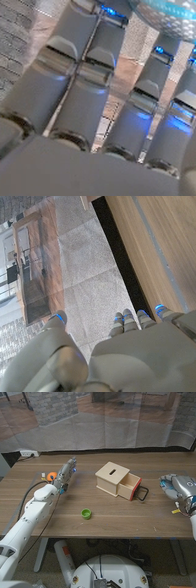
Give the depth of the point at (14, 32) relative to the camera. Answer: 62.2 cm.
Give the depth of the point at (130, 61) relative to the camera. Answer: 62.0 cm.
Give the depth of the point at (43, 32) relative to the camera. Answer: 61.2 cm.
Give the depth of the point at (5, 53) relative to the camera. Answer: 63.9 cm.
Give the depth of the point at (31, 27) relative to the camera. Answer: 61.2 cm.
